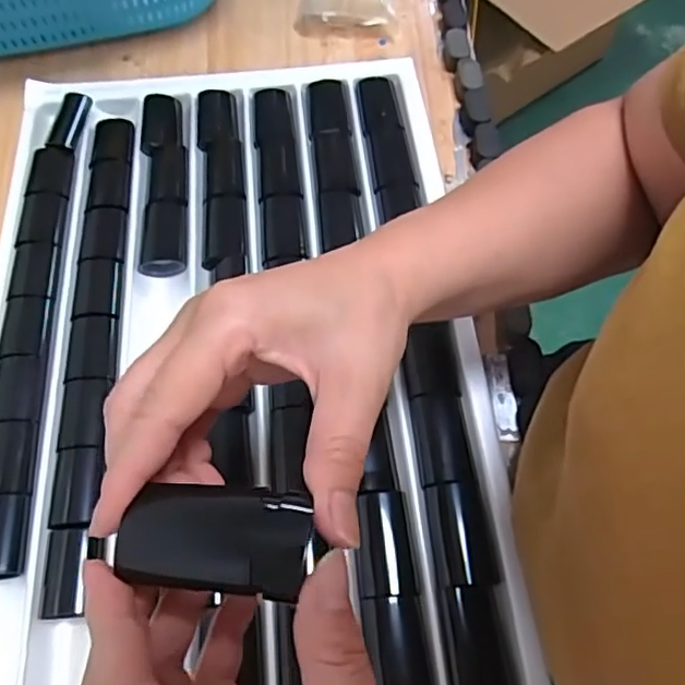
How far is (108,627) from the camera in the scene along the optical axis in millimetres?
197

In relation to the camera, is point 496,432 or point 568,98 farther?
point 568,98

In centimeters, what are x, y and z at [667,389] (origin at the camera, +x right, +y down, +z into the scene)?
(9.9, 1.4, 20.5)

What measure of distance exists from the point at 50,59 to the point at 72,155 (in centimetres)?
13.7

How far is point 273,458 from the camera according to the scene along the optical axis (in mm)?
385

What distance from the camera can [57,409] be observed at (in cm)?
41.1

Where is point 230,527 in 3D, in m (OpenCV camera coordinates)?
(-0.038, 0.061, 0.216)

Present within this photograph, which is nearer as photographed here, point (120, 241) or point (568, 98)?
point (120, 241)

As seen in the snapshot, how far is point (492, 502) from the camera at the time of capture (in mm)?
396

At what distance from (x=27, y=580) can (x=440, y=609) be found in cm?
23.7

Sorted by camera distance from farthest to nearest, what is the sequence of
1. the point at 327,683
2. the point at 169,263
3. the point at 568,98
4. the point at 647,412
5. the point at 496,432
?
the point at 568,98 > the point at 169,263 > the point at 496,432 > the point at 647,412 > the point at 327,683

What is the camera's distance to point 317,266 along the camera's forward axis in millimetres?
252

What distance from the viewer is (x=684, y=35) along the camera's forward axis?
162.2cm

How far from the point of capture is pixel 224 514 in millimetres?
218

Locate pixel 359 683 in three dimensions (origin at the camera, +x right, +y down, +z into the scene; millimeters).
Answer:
(4, 95, 186)

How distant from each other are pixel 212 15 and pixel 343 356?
0.521 metres

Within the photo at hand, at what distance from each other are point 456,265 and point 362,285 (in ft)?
0.198

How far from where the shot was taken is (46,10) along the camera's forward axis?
534 millimetres

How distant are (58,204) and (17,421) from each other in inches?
6.92

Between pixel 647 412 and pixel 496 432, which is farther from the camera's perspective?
pixel 496 432

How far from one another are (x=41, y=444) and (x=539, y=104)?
1.400 meters

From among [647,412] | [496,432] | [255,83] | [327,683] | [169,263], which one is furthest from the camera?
[255,83]

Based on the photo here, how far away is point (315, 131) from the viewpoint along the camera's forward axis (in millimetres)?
523
